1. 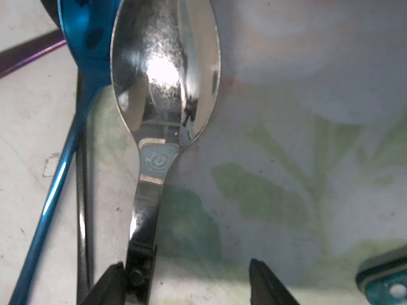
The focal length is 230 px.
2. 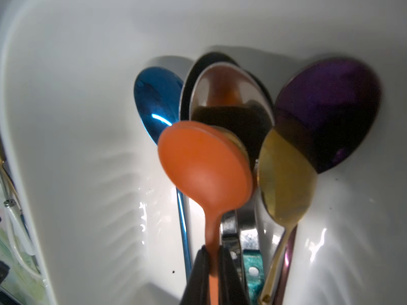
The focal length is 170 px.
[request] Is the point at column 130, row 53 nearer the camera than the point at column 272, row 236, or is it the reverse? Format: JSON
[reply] {"answer": "point at column 130, row 53"}
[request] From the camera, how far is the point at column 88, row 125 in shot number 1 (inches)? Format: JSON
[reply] {"answer_in": 3.8}
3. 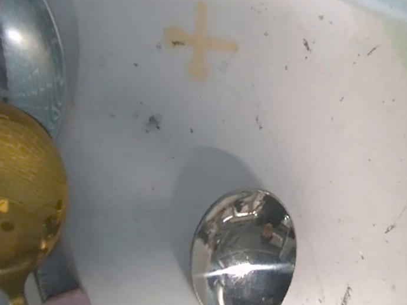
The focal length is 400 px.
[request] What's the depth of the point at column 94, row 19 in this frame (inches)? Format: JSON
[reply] {"answer_in": 5.2}
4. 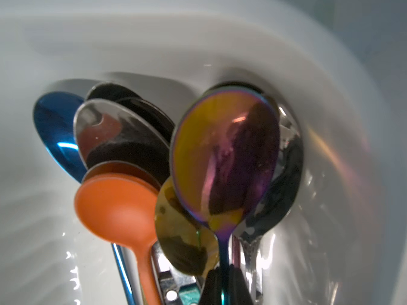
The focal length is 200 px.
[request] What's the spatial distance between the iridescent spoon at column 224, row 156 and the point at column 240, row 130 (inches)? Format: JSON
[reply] {"answer_in": 0.4}
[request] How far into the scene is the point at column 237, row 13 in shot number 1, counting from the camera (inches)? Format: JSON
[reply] {"answer_in": 3.6}
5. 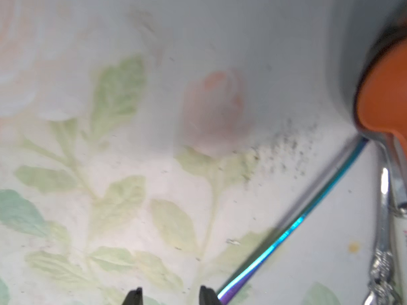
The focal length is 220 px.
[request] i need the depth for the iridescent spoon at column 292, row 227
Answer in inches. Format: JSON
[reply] {"answer_in": 6.4}
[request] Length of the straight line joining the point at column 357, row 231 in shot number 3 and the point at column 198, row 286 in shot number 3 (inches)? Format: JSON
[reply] {"answer_in": 2.5}
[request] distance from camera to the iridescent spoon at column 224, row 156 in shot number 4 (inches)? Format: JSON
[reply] {"answer_in": 3.1}
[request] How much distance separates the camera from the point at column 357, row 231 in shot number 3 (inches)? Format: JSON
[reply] {"answer_in": 5.7}
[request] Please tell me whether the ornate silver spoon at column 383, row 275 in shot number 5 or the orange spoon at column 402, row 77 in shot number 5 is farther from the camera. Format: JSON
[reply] {"answer": "ornate silver spoon"}
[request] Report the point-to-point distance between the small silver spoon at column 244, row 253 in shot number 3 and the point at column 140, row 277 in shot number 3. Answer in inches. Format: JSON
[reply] {"answer_in": 1.5}
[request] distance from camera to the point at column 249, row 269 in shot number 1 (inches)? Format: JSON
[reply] {"answer_in": 4.3}
